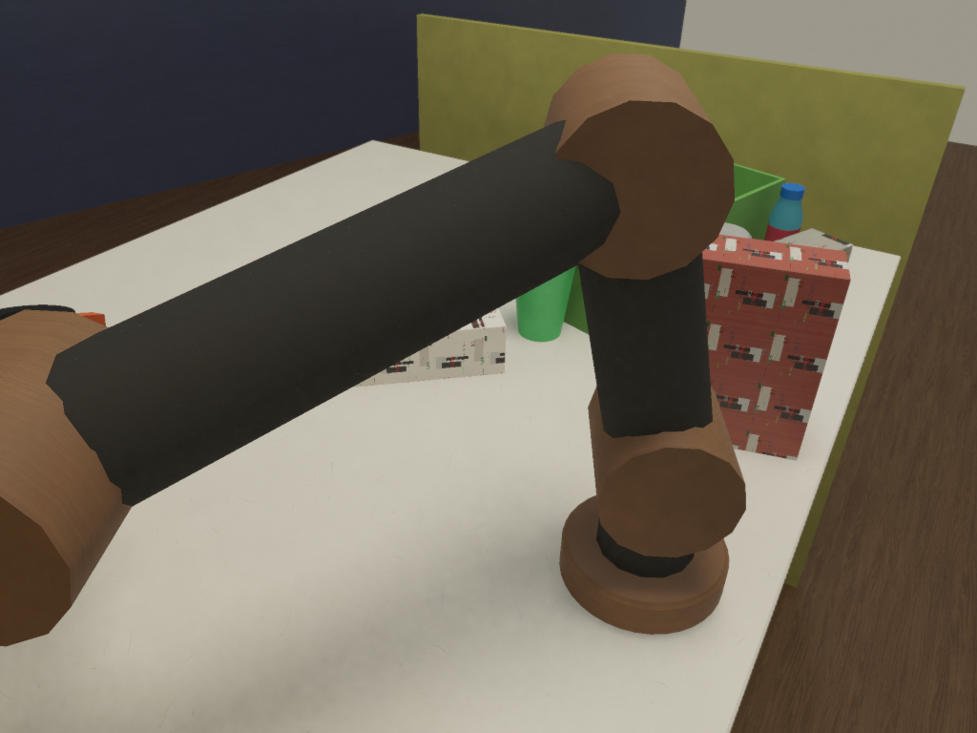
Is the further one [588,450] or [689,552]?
[588,450]

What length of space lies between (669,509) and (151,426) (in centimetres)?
35.2

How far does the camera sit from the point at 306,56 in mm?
3993

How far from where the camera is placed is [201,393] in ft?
1.163

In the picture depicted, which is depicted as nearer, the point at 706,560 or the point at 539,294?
the point at 706,560

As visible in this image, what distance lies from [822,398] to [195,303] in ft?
2.398

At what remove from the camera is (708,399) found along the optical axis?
55.5cm

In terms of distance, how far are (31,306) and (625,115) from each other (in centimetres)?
45.1

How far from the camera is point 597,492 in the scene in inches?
22.09

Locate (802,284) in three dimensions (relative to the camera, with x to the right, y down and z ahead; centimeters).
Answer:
(27.6, -7.2, 70.4)

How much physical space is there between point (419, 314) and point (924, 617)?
178.9cm

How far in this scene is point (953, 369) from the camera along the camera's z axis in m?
2.628

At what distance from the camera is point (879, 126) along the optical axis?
131.2cm

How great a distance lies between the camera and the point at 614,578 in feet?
2.030

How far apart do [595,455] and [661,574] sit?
11.2 centimetres

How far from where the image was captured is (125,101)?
137.96 inches

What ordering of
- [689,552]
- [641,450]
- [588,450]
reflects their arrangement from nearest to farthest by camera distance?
1. [641,450]
2. [689,552]
3. [588,450]

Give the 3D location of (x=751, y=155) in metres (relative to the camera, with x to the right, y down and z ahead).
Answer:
(0.471, -0.378, 1.437)

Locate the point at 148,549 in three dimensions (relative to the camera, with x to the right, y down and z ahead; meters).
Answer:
(-0.288, 0.155, 0.680)

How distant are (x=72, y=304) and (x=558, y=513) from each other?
702 millimetres

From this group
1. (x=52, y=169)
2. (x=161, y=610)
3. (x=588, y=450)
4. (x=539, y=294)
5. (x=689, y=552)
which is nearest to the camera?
(x=689, y=552)

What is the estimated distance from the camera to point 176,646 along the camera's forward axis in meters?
0.599
